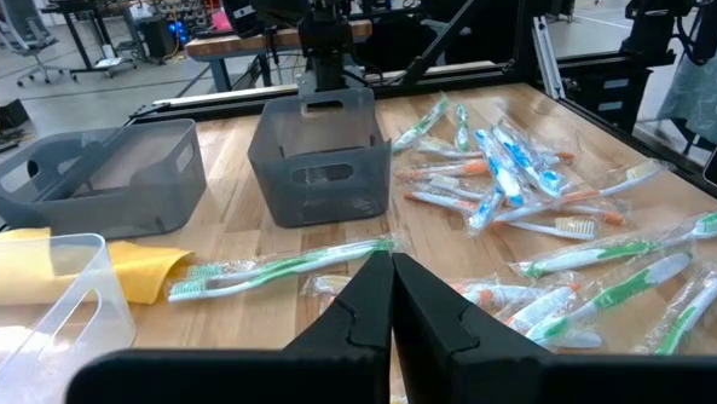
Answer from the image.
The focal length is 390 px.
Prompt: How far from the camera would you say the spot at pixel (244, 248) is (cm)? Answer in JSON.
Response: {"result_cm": 37.6}

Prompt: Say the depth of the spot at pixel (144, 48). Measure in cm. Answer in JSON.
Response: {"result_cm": 452.4}

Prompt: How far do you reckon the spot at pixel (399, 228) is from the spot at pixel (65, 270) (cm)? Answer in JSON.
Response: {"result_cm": 28.1}

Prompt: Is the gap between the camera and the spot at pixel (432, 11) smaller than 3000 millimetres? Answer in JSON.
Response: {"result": true}

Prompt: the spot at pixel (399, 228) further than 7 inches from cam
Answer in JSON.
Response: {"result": true}

